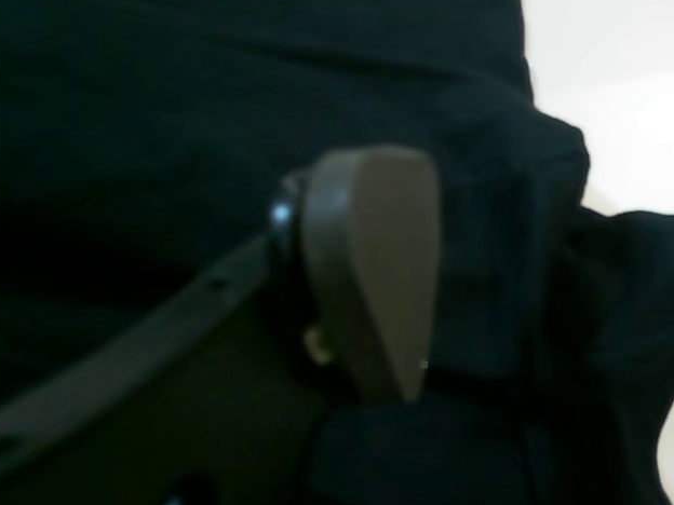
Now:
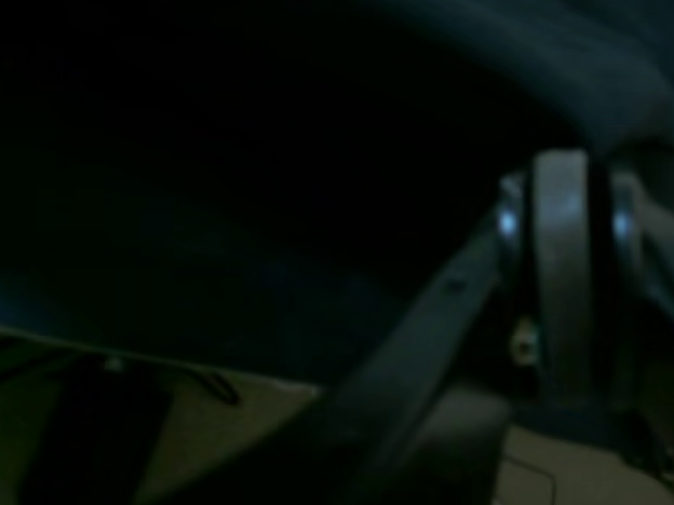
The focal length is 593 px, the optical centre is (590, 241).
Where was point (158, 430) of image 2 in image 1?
out of view
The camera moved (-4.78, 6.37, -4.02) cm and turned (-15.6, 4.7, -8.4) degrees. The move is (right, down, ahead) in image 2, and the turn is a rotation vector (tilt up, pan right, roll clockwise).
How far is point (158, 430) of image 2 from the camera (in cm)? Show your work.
In image 1: out of view, so can't triangulate
Estimated depth: about 77.2 cm
